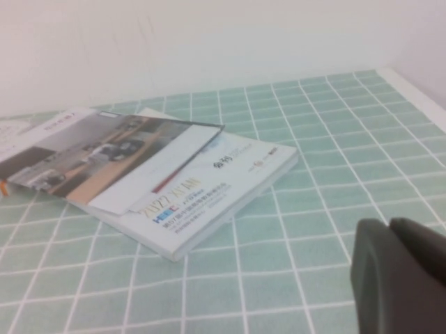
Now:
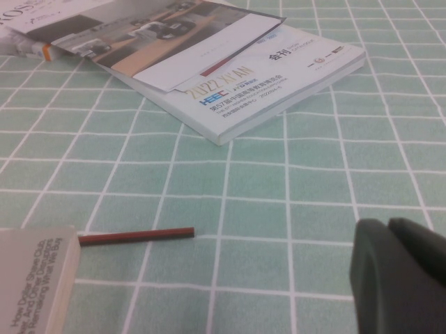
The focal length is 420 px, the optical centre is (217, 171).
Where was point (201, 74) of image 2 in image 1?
[152, 191]
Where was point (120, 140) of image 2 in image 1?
[78, 271]
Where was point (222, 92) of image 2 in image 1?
[173, 207]
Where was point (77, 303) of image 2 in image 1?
out of view
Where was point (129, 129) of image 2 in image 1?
[87, 258]
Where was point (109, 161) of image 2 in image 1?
[69, 296]
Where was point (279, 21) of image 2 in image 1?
[218, 129]
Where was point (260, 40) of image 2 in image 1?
[204, 149]
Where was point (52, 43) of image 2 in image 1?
[8, 179]
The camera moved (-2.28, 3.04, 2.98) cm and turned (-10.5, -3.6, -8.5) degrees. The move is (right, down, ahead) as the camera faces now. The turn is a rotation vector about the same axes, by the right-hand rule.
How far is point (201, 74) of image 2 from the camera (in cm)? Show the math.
Same point in image 1: (152, 191)
Lens distortion: small
Corrected for the turn = (152, 191) rotated by (10.5, 3.6, 8.5) degrees = (182, 106)
Disparity in y = 106 - 74 = 32 px
Pixels from centre = 106 - 171 = -65 px
Depth = (focal length · move down - pixels from centre · move ahead) / disparity = (420 · 3.04 - (-65) · 2.98) / 32 = (1276.8 - (-193.7)) / 32 = 1470.5 / 32 = 46.0 cm
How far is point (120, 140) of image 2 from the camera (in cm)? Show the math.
Same point in image 1: (78, 271)
Lens distortion: small
Corrected for the turn = (78, 271) rotated by (10.5, 3.6, 8.5) degrees = (102, 173)
Disparity in y = 173 - 140 = 33 px
Pixels from centre = 173 - 171 = 2 px
Depth = (focal length · move down - pixels from centre · move ahead) / disparity = (420 · 3.04 - 2 · 2.98) / 33 = (1276.8 - 5.96) / 33 = 1270.84 / 33 = 38.5 cm
